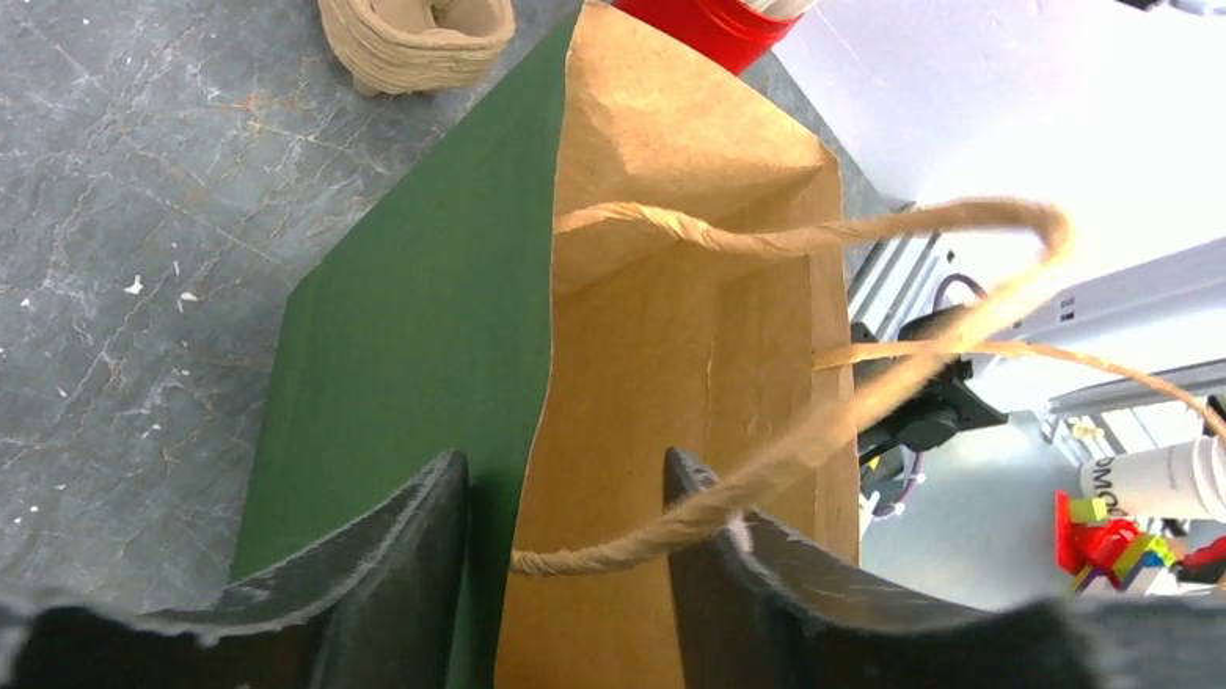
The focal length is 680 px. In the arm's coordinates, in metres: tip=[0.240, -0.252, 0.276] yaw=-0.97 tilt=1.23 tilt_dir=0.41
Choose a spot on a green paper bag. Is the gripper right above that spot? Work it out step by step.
Green paper bag: at (413, 346)
Going straight down, the gripper lands at: (345, 542)
Gap right in the picture ~ -0.020 m (measured parallel to the ground, though from here the point appears right of the landing spot)
Gap up in the picture ~ 0.043 m
Picture right, in the arm's axes = (cos(yaw), sin(yaw)) = (cos(-0.97), sin(-0.97)) = (0.565, -0.825)
Picture up, in the arm's axes = (-sin(yaw), cos(yaw)) = (0.825, 0.565)
Move = gap right * picture right + gap up * picture up = -0.020 * (0.565, -0.825) + 0.043 * (0.825, 0.565) = (0.024, 0.041) m
Target = tip + move = (0.240, -0.252) + (0.024, 0.041) = (0.264, -0.211) m
Length of the move = sqrt(0.024**2 + 0.041**2) = 0.048 m
Lined up (within 0.02 m)? 0.048 >= 0.02, so no
